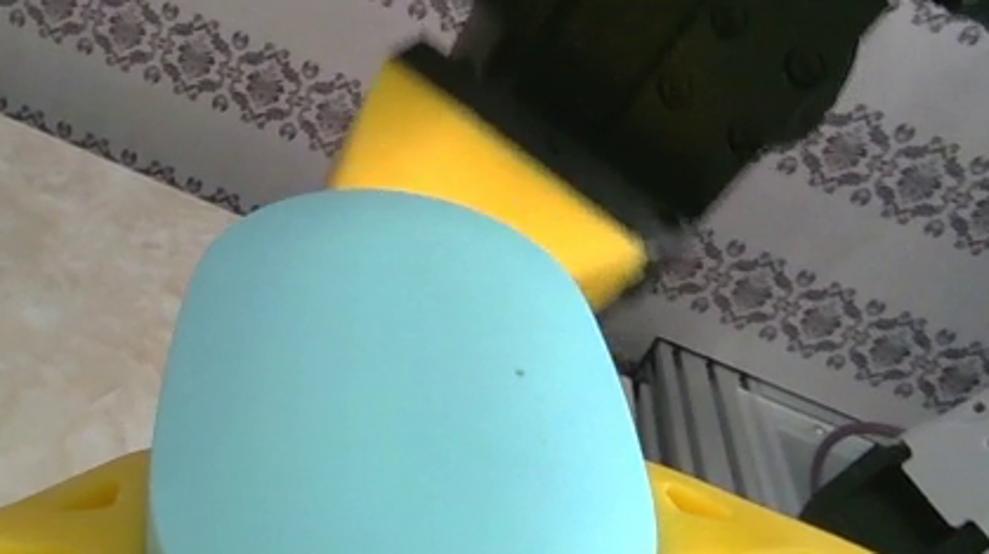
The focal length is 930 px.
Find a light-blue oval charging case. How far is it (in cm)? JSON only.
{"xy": [402, 515], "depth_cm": 6.6}
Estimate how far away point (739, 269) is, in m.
0.723
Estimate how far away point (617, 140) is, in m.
0.174
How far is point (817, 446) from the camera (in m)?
0.698
